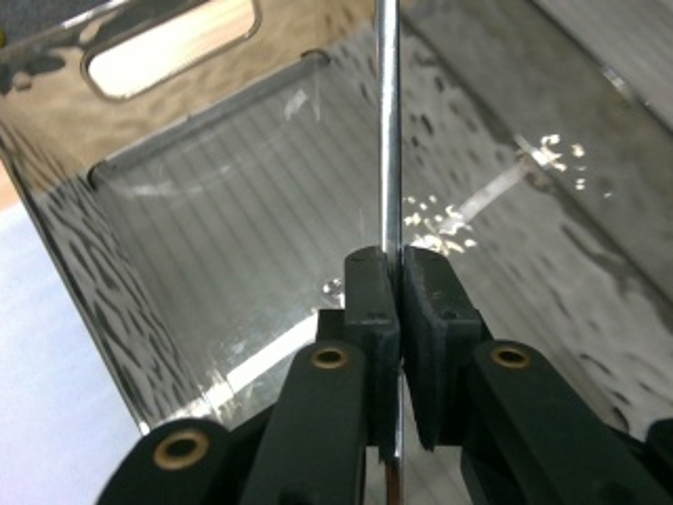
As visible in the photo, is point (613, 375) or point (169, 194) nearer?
point (613, 375)

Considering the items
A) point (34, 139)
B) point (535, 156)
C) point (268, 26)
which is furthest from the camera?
point (268, 26)

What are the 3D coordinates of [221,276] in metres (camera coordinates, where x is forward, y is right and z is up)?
(0.221, -0.055, -0.012)

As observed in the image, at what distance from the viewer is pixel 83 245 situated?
0.178 metres

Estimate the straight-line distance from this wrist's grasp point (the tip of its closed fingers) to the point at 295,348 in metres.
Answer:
0.107

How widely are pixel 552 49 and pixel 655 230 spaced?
87 millimetres

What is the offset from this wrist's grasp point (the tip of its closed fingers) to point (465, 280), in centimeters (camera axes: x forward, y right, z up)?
(10.3, 4.7, -0.6)

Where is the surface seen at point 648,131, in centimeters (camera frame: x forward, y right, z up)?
(16.4, 11.7, 4.5)

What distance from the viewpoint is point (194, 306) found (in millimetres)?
217

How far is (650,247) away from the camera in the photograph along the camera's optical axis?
19.2cm

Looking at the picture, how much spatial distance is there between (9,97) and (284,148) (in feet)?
0.391

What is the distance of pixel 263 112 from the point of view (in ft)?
0.833

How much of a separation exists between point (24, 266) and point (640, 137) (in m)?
0.278

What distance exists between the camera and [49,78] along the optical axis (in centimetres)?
19.7

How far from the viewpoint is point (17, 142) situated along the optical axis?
182mm

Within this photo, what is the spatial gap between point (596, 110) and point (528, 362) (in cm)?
15.6

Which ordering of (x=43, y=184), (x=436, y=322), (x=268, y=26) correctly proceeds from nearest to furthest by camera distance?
(x=436, y=322)
(x=43, y=184)
(x=268, y=26)

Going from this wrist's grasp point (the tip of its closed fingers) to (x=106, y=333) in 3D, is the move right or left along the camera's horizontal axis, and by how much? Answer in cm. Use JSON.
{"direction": "left", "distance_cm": 8.6}

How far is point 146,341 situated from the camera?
0.580 ft

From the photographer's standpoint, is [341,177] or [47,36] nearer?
[47,36]

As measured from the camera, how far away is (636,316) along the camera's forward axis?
15.2 centimetres

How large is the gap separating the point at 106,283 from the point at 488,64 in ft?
0.653

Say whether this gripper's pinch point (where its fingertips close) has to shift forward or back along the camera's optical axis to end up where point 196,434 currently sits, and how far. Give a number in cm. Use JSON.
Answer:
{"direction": "back", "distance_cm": 5.4}

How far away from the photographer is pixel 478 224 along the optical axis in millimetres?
217

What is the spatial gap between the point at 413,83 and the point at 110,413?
0.196 metres

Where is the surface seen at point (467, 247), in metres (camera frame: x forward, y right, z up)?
(0.222, 0.065, 0.003)

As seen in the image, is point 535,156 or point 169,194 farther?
point 169,194
